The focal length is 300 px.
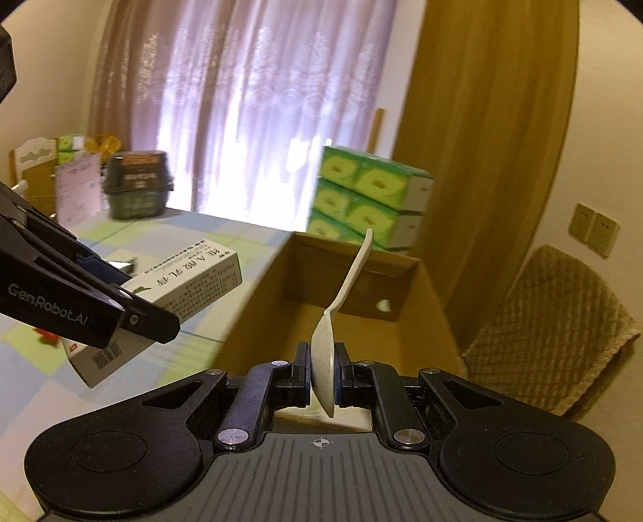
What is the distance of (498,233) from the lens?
0.763 m

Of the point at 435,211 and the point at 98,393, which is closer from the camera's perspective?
the point at 98,393

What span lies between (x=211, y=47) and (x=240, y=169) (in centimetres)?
75.1

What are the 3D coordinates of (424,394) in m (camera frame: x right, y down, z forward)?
(0.031, 0.035, 0.081)

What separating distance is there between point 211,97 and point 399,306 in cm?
149.0

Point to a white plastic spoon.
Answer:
(342, 289)

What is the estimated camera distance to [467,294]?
865 millimetres

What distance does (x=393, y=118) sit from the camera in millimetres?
767

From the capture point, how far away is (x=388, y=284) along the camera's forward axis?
48.7 cm

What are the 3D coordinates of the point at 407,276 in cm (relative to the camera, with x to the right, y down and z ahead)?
(14.1, -0.2, 47.6)

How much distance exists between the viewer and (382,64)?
3.963ft

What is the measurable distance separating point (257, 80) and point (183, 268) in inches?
61.76

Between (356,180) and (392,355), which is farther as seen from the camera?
(356,180)

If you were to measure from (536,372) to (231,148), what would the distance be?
166.7cm

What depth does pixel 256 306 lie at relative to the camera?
330 mm

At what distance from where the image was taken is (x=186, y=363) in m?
0.356

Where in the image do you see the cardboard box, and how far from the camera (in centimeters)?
(362, 317), 52.1 centimeters

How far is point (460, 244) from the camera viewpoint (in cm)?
78.8

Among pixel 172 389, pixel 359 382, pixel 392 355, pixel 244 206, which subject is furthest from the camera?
pixel 244 206
